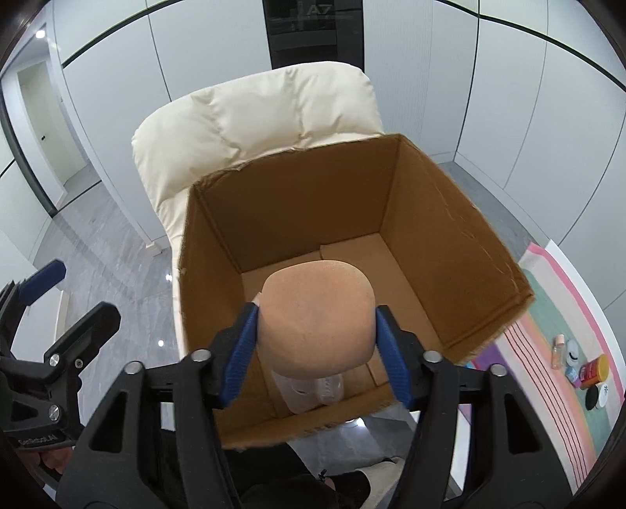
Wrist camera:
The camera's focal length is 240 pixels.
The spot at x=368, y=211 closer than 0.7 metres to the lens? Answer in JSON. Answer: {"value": true}
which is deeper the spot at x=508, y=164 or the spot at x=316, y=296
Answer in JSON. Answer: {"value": "spot at x=508, y=164"}
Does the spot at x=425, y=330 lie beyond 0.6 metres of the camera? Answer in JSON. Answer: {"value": false}
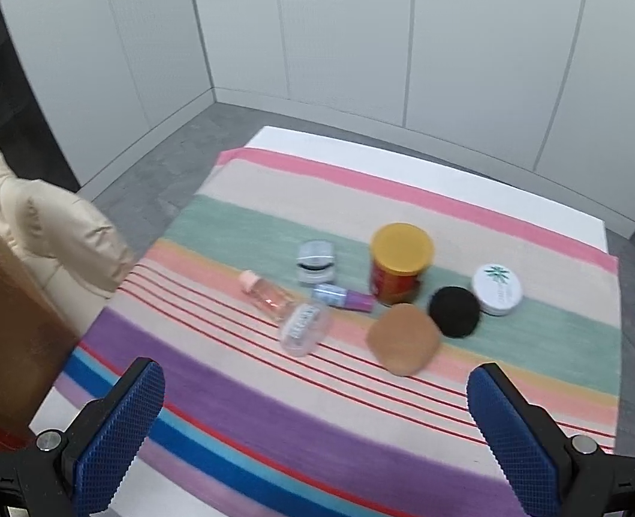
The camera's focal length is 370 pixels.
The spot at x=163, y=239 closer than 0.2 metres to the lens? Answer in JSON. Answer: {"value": false}
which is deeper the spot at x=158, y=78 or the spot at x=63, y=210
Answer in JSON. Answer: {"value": "spot at x=158, y=78"}
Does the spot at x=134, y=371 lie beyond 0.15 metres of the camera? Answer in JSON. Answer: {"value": false}
